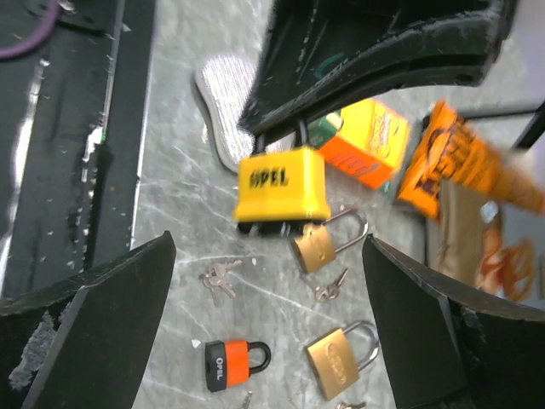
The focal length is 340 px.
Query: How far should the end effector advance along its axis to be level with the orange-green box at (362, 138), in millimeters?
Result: Around 233 mm to go.
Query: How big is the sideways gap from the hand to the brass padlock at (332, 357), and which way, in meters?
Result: For the brass padlock at (332, 357): 0.068 m right.
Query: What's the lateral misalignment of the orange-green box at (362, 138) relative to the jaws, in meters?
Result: 0.103 m right to line up with the orange-green box at (362, 138).
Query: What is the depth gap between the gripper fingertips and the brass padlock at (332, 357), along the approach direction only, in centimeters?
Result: 3.1 cm.
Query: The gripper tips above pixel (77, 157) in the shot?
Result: No.
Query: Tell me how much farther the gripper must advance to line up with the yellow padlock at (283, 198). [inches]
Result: Estimated 0.9 in.
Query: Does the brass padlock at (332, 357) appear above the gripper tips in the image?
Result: No.
